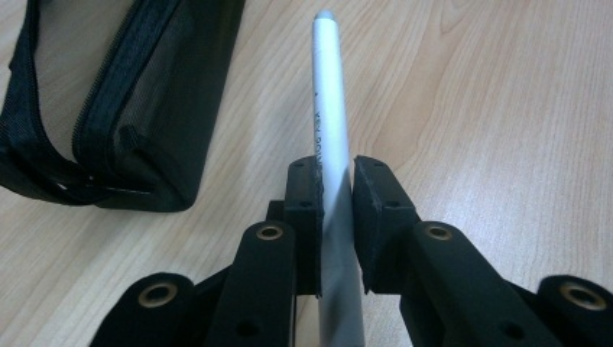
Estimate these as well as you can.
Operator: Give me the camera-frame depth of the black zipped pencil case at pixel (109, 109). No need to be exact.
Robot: 11 cm
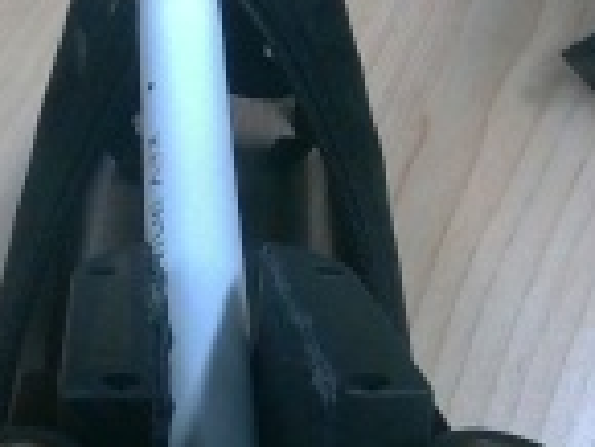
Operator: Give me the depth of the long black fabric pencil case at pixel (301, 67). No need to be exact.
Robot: 18 cm
